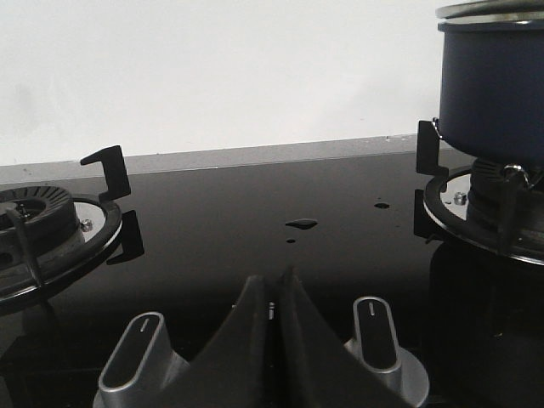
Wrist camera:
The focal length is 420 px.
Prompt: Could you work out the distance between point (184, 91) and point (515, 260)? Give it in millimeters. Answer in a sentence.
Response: From point (184, 91) to point (515, 260) it is 434 millimeters.

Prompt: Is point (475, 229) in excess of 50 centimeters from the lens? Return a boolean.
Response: false

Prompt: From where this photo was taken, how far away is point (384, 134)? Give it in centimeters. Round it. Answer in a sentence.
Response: Relative to the camera, point (384, 134) sits at a depth of 57 centimeters.

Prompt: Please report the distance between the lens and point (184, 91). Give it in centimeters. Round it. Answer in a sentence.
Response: The z-distance from the camera to point (184, 91) is 56 centimeters.

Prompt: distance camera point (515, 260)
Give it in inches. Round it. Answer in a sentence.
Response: The distance from the camera to point (515, 260) is 11 inches.

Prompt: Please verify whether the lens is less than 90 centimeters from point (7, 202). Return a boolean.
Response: true

